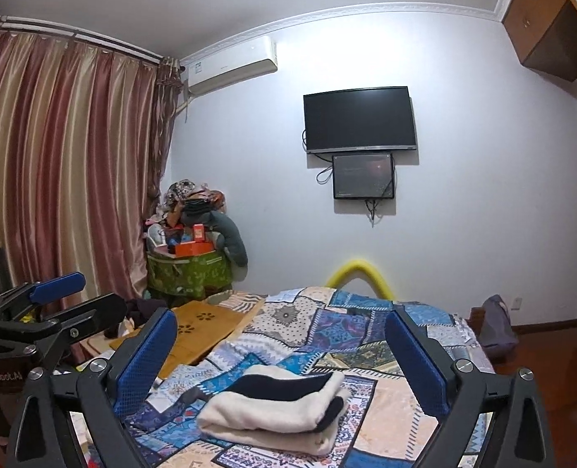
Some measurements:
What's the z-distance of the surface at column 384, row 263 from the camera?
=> Roughly 1.601 meters.
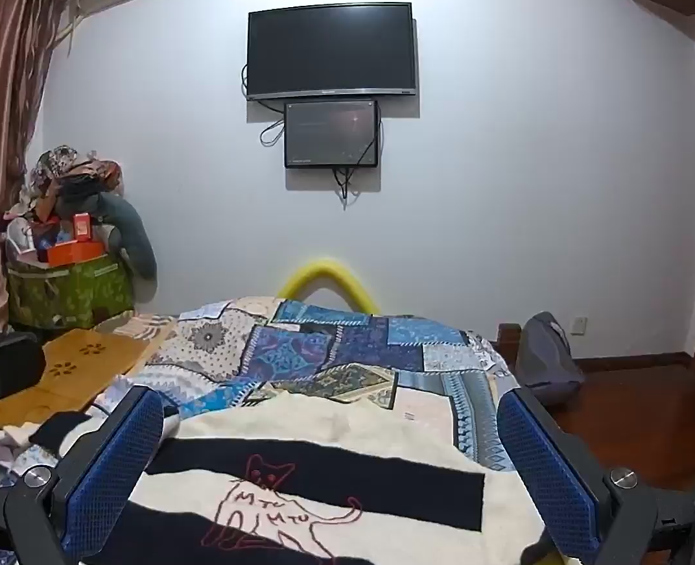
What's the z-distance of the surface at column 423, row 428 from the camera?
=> Roughly 0.492 meters.
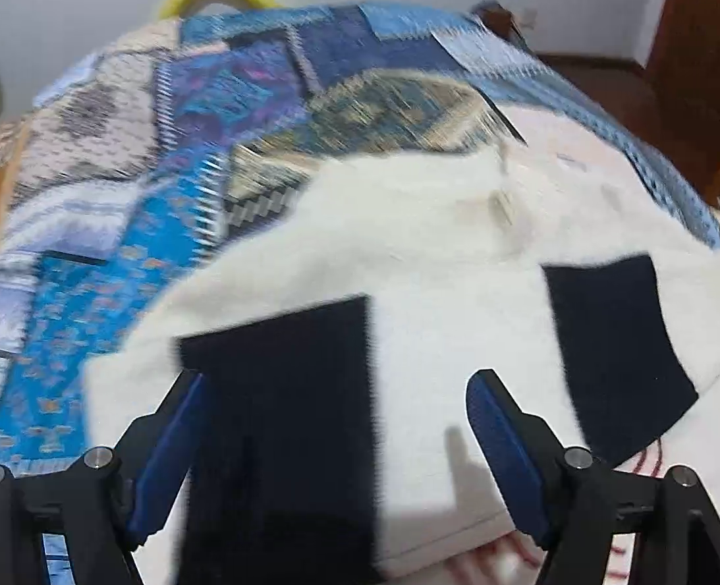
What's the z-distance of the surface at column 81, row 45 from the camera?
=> Roughly 0.921 meters.
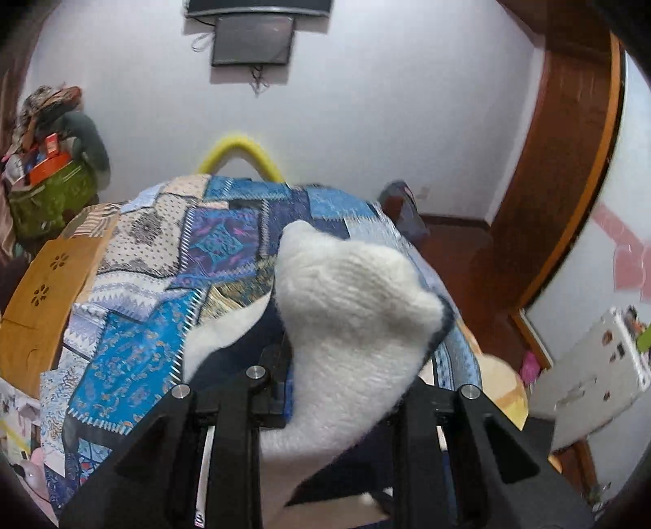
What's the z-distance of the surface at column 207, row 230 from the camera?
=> Roughly 0.532 meters.
